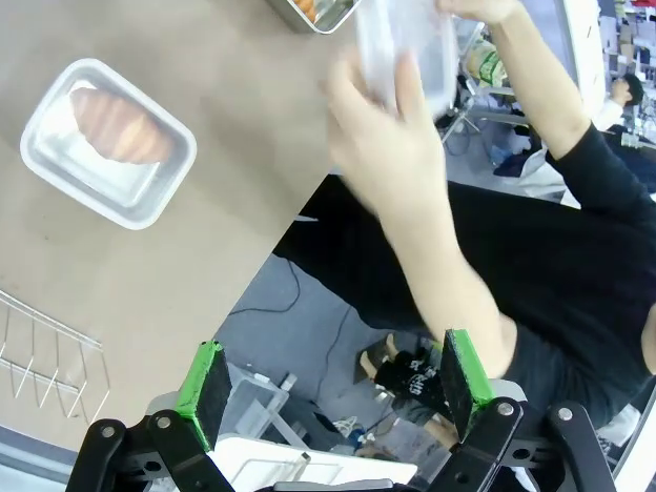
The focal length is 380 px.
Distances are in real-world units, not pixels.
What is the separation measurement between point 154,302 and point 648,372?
0.723 metres

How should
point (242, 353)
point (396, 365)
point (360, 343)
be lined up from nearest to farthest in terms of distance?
1. point (242, 353)
2. point (360, 343)
3. point (396, 365)

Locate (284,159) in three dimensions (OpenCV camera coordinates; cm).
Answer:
(-6.6, -13.2, 57.1)

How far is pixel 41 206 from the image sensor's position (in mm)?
362

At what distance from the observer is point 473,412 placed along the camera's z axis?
9.5 cm

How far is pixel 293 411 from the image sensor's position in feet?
6.610

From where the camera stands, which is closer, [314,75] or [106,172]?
[106,172]

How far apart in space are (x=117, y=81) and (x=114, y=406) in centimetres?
46.3

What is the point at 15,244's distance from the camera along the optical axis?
34.9cm

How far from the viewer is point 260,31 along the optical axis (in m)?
0.474

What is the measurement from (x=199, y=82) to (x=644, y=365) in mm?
728

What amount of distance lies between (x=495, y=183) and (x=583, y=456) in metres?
3.000

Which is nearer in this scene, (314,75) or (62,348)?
(62,348)

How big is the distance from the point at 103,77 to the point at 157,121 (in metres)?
0.084

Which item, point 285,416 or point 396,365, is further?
point 396,365

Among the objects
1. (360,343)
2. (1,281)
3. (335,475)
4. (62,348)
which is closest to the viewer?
(1,281)

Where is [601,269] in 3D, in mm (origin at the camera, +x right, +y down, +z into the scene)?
(403, 32, 461)

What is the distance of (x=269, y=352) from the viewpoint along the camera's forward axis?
1896 mm

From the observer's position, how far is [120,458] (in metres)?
0.078

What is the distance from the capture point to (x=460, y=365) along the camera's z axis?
0.111 metres

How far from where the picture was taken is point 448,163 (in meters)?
2.263

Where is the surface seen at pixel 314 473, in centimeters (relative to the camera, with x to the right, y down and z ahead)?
(-3.6, 62.4, 92.2)

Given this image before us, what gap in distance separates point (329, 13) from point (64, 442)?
0.789 meters
